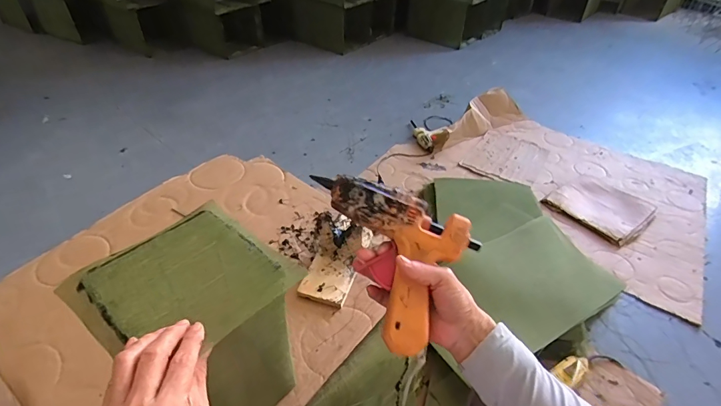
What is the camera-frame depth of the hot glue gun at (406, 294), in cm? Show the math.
Opposite edges: (339, 175), (418, 353)
Physical size across the line of sight ≈ 21.7 cm
Size in pixels = √((418 − 339)² + (353 − 175)²) = 195 px
Focal length ≈ 390 px
Depth = focal length × physical size ÷ size in pixels = 390 × 21.7 ÷ 195 = 43.4 cm
